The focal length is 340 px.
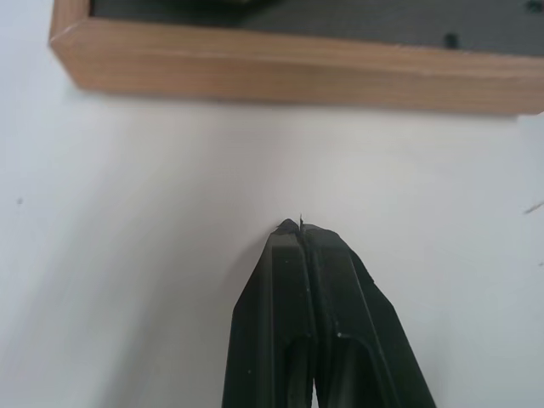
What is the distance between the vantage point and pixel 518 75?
105 mm

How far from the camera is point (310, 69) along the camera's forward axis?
96 mm

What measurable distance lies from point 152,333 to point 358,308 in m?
0.058

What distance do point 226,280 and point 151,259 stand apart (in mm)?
23

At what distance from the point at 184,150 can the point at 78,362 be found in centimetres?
6.7

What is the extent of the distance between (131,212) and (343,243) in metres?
0.063

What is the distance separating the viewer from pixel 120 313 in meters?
0.092

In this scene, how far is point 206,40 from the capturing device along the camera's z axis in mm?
90

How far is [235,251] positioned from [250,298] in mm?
34

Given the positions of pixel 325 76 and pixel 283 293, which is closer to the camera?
pixel 283 293

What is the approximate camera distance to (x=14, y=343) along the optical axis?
90 mm

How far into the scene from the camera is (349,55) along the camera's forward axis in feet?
0.320

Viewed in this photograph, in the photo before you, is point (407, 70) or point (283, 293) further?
point (407, 70)

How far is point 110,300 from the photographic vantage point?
0.307 ft

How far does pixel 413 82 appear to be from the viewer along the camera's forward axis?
4.09 inches

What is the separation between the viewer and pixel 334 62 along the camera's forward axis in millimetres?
96

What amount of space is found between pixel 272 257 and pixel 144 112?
0.217 feet

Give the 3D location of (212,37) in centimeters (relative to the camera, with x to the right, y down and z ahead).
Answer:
(-1.6, -4.6, 9.1)

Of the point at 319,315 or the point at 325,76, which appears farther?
the point at 325,76

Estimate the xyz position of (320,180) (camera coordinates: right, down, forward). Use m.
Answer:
(0.016, -0.008, 0.113)

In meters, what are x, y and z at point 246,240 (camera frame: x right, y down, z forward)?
(-0.008, 0.010, 0.101)
